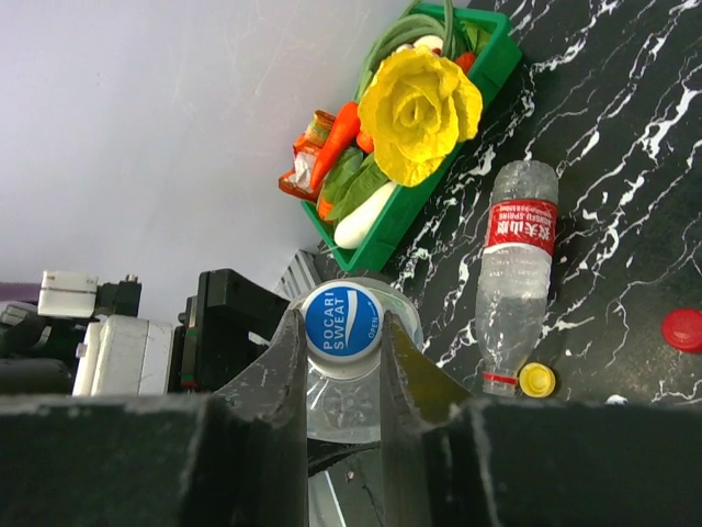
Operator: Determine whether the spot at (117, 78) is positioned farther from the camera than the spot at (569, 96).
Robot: Yes
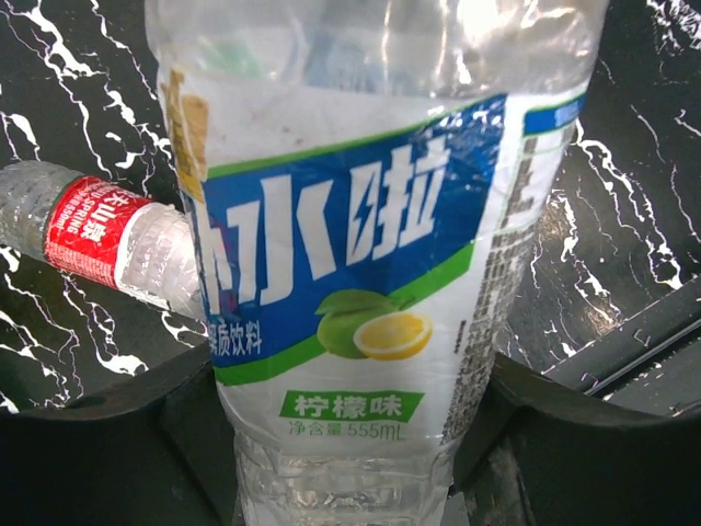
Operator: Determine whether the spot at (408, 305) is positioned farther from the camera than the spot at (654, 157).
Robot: No
